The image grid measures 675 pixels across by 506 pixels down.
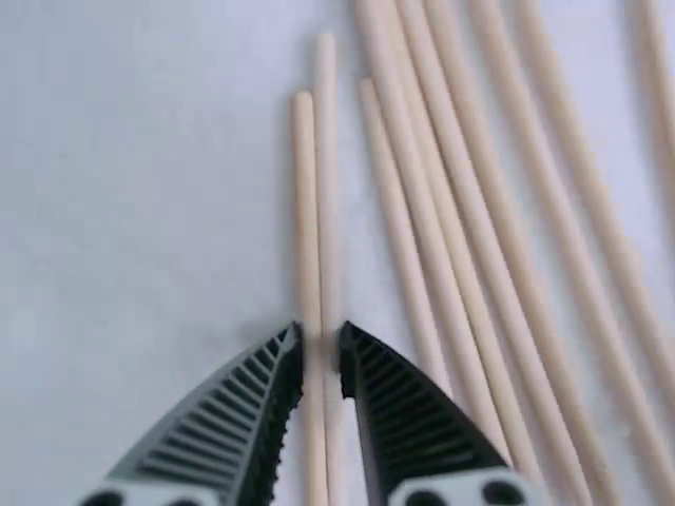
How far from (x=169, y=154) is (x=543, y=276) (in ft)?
0.38

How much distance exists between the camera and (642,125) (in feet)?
0.46

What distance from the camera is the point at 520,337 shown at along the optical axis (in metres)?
0.15

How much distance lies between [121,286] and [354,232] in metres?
0.07

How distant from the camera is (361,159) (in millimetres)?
137

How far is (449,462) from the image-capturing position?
0.09 metres

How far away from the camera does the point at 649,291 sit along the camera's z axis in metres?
0.15

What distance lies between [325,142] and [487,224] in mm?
54

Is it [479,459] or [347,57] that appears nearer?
[479,459]

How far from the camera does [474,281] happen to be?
0.15 meters

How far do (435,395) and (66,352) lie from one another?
0.359 ft

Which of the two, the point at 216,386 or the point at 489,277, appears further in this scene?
the point at 489,277

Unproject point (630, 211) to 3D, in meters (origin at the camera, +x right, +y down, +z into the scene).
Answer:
(0.092, -0.011, 0.147)

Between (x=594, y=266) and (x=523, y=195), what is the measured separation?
32 millimetres

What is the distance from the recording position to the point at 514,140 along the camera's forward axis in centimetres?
14.1

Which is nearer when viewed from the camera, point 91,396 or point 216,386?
point 216,386

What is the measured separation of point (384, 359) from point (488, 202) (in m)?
0.06

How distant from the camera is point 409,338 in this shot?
151 millimetres

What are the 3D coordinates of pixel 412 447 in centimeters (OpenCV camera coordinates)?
(1.6, 3.7, 8.9)

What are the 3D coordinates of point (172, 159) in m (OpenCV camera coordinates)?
(-0.043, -0.025, 0.133)

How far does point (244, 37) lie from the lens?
127mm
